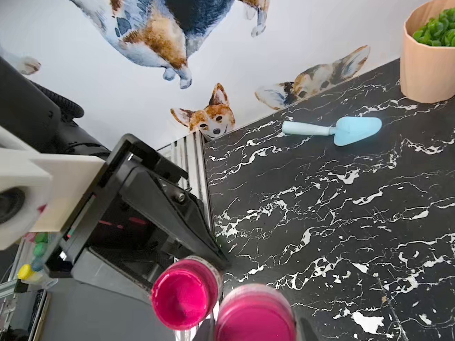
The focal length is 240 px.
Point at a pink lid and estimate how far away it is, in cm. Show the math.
Position in the image: (256, 323)
Edge pixels: (216, 331), (295, 331)
Apparent size = 295 − 216 = 79 px
Physical size ≈ 2.9 cm
Distance = focal length × physical size ÷ apparent size = 240 × 2.9 ÷ 79 = 8.8 cm
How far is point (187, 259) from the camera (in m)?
0.13
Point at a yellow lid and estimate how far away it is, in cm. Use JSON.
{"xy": [25, 272], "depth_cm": 54.4}
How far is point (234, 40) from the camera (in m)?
0.48
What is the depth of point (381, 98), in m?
0.50
